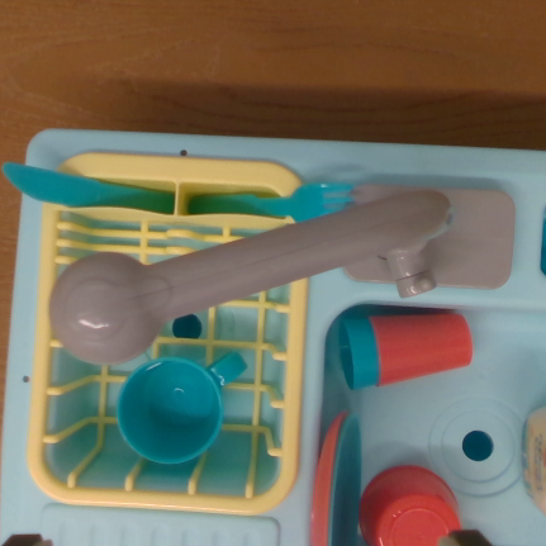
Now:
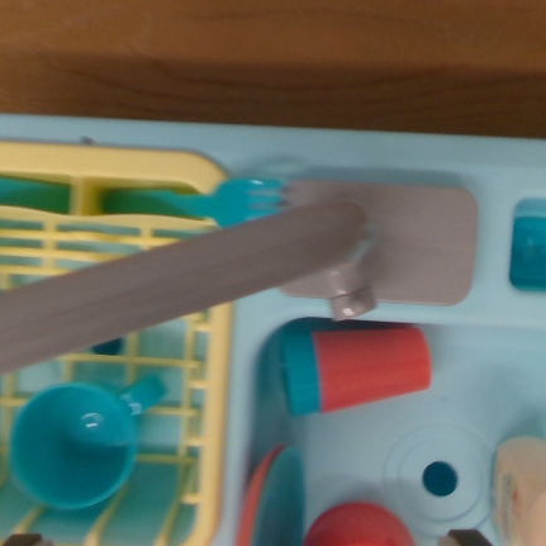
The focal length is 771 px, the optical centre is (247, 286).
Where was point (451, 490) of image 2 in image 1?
[487, 455]
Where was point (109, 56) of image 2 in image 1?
[184, 83]
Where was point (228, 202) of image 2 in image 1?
[305, 202]
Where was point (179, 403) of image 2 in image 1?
[252, 380]
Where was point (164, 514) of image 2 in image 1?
[246, 470]
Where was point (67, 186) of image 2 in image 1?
[164, 192]
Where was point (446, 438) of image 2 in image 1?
[483, 410]
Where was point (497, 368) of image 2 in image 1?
[526, 348]
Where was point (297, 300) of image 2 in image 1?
[363, 285]
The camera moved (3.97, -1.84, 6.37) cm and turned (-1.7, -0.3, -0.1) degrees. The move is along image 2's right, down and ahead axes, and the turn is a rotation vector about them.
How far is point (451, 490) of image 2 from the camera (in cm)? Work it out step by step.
Match in image 1: (487, 455)
Lens distortion: small
Without the rotation = (487, 455) rotated by (1.7, 0.3, 0.1) degrees = (490, 432)
Shift in y = 432 - 490 = -58 px
Pixels from centre = 432 - 286 = 146 px
Depth = (focal length * move down - pixels from centre * move ahead) / shift = (771 * (-1.84) - 146 * 6.37) / (-58) = (-1418.64 - 930.02) / (-58) = -2348.66 / (-58) = 40.5 cm
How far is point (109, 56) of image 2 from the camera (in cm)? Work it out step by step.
Match in image 1: (184, 83)
Lens distortion: small
Without the rotation = (184, 83) rotated by (1.7, 0.3, 0.1) degrees = (188, 58)
Shift in x = 188 - 109 = 79 px
Pixels from centre = 188 - 247 = -59 px
Depth = (focal length * move right - pixels from centre * move ahead) / shift = (771 * 3.97 - (-59) * 6.37) / 79 = (3060.87 - (-375.83)) / 79 = 3436.7 / 79 = 43.5 cm
